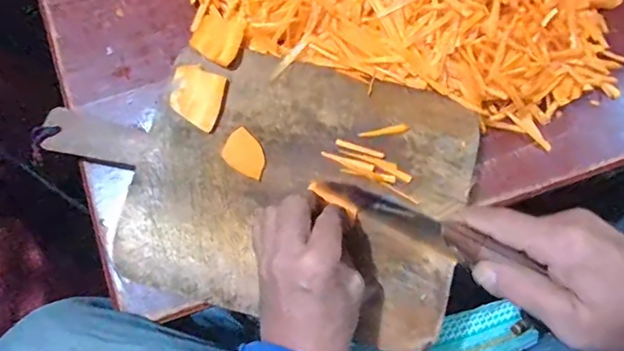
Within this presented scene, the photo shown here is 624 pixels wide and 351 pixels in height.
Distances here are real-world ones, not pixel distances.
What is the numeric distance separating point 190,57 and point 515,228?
0.318 m

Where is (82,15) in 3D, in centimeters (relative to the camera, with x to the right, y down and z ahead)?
(-23.5, -16.3, 49.9)

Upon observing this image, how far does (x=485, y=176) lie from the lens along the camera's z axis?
465 mm

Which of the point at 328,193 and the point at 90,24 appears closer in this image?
the point at 328,193

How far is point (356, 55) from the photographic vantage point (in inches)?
17.96

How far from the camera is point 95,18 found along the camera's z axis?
0.500 meters

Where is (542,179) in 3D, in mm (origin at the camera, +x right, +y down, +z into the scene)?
(221, 4, 464)

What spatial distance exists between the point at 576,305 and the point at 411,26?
0.889 feet

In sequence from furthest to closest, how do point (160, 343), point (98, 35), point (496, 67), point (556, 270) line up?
point (98, 35) → point (496, 67) → point (160, 343) → point (556, 270)

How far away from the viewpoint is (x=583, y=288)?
0.283m

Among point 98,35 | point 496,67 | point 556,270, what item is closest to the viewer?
point 556,270

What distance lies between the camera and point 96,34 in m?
0.496

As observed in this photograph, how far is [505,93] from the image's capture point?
17.88 inches

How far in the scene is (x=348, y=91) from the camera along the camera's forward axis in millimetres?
455

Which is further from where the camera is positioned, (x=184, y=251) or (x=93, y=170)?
(x=93, y=170)

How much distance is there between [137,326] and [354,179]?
22.5cm

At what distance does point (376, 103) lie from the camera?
17.75 inches

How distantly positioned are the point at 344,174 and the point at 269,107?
94mm

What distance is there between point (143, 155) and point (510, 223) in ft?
1.033

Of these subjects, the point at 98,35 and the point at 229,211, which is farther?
the point at 98,35

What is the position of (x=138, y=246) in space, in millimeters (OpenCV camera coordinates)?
(-151, 62, 420)

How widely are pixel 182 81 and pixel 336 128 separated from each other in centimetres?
14.8

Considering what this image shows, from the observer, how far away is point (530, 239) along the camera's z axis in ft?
0.981
